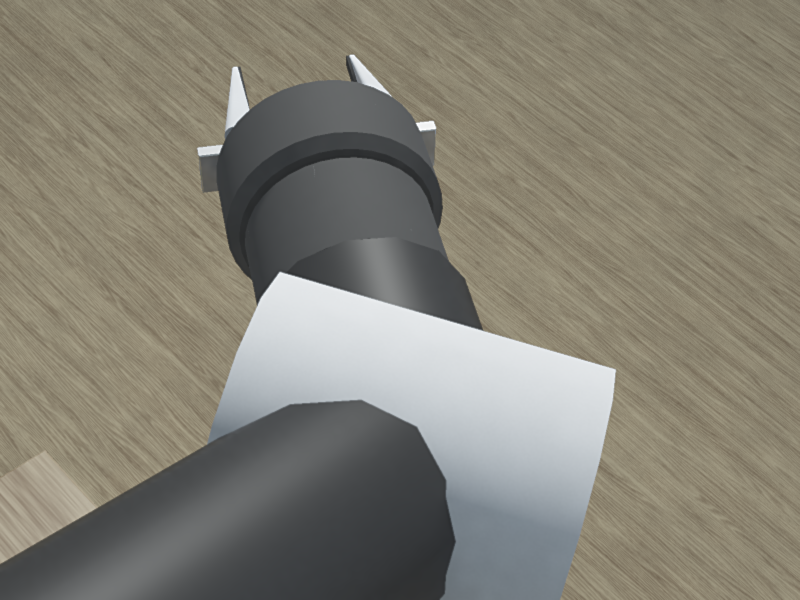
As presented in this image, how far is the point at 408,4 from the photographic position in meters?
2.56

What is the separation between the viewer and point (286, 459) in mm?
386

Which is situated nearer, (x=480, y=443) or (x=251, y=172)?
(x=480, y=443)

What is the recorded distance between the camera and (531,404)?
0.43 metres

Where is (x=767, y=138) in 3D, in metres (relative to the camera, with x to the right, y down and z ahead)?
(0.614, -0.270, 2.447)

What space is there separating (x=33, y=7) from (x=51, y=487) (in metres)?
1.70

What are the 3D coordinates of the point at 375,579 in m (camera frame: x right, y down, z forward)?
(-0.006, 0.073, 0.382)

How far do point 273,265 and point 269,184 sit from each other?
39mm

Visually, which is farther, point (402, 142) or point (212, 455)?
point (402, 142)

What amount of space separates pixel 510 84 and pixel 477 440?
2077 millimetres

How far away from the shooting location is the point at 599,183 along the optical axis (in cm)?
232.0

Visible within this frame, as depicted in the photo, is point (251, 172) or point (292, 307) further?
point (251, 172)

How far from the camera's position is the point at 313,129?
1.737 feet

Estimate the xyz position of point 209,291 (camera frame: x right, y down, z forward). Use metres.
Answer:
(-0.269, -0.012, 2.065)

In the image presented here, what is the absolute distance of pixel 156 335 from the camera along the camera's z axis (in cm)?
200.1

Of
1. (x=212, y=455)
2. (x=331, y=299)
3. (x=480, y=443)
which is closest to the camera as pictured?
(x=212, y=455)

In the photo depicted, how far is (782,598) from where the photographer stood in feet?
6.09

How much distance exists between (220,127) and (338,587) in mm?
1969

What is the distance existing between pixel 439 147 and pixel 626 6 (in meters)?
0.55

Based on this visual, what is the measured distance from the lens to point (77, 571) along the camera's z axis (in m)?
0.33

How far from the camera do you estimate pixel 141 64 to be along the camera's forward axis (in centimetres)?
236.1

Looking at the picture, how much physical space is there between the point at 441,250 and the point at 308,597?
0.19 metres

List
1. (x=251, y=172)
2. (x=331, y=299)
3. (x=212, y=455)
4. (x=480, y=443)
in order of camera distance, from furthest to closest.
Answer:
1. (x=251, y=172)
2. (x=331, y=299)
3. (x=480, y=443)
4. (x=212, y=455)
